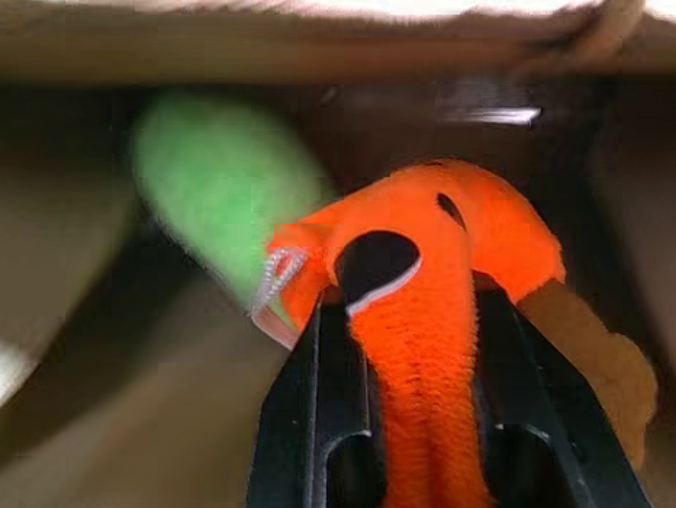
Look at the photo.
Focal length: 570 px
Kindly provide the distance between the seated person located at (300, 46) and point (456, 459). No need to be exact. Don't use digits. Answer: Seated person not found
Let me know the depth of the orange plush toy located at (424, 276). No need to be exact. Don't use digits. Answer: Seven centimetres
